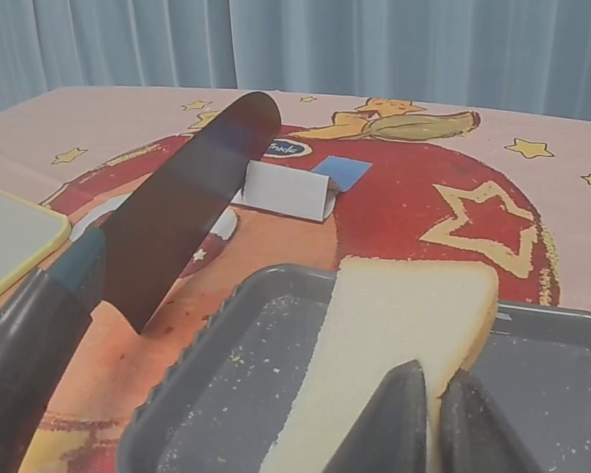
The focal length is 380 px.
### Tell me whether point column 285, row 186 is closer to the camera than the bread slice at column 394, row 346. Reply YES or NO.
NO.

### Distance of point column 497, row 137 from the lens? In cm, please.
About 28.7 cm.

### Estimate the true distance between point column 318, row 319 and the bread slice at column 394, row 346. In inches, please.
About 2.5 in.

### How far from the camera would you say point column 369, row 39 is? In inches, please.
About 33.1 in.

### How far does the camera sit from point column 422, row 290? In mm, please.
About 101 mm.

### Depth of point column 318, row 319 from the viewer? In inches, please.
About 6.2 in.

